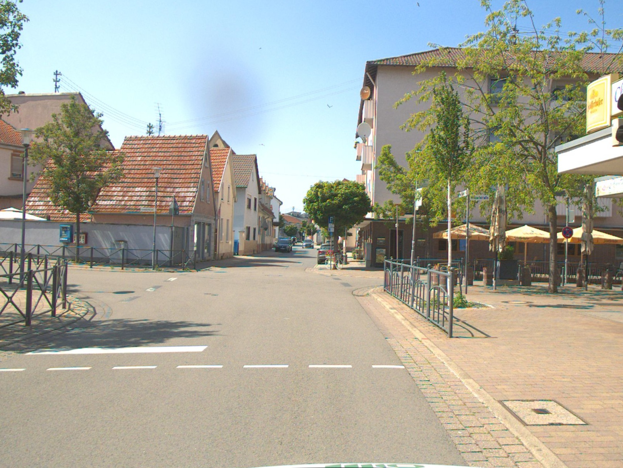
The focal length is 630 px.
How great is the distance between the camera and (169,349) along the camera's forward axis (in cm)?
877

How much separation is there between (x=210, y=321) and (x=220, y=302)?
3.84 metres

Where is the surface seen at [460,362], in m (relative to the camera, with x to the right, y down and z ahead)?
(1.82, 1.50, 7.64)

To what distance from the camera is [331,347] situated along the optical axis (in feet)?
28.8

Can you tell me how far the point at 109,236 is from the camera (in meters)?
33.6

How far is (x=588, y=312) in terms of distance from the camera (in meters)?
12.6

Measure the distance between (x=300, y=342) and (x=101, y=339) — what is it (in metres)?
3.16

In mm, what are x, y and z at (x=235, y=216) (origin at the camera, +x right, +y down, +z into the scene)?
(-6818, -1509, 56835)

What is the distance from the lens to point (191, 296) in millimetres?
17727

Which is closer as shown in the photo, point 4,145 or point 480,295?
point 480,295

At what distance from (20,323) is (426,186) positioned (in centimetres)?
1549

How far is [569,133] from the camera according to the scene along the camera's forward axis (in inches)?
828

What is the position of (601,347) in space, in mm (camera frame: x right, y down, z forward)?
(3969, 1481, 8432)

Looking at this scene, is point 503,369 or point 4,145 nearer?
point 503,369

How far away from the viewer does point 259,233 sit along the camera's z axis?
217ft

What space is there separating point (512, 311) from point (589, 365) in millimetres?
5810

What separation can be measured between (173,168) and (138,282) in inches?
708

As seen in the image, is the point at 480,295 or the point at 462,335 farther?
the point at 480,295

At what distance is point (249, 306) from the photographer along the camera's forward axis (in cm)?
1474

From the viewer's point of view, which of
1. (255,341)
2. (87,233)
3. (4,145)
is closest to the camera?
(255,341)

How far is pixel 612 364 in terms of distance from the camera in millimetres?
7301

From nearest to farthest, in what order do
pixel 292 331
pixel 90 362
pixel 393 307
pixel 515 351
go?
pixel 90 362 < pixel 515 351 < pixel 292 331 < pixel 393 307

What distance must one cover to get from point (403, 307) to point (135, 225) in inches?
881
